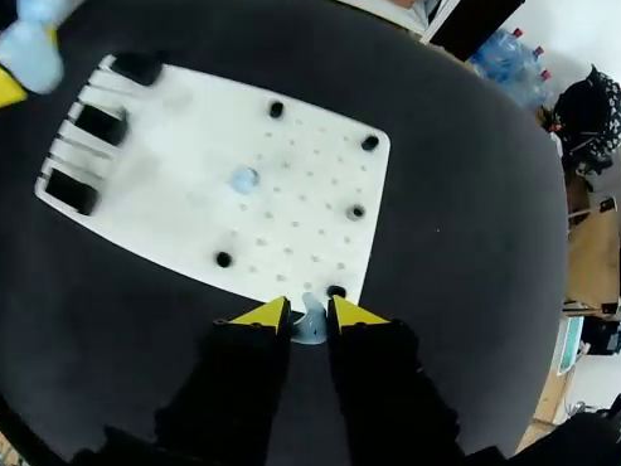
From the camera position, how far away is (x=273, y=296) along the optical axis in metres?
0.18

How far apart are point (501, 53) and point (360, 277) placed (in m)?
1.91

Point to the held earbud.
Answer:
[310,319]

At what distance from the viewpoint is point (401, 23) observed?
1.12 m

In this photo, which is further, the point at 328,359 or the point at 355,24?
the point at 355,24

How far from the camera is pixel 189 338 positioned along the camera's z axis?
0.17m

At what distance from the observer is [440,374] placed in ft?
0.66

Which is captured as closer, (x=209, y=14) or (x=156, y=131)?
(x=156, y=131)

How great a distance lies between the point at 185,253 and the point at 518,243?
1.098 ft

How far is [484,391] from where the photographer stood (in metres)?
0.21

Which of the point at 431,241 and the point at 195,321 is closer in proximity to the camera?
the point at 195,321

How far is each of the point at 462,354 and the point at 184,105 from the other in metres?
0.34

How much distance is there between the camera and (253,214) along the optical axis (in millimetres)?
184

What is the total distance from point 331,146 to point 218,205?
9.8 centimetres

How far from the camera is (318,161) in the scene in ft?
0.65

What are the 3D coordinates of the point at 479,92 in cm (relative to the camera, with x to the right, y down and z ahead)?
(22.5, -18.0, 26.4)

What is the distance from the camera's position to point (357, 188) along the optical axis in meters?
0.20

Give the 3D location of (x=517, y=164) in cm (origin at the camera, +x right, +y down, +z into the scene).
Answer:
(26.7, -8.1, 26.0)
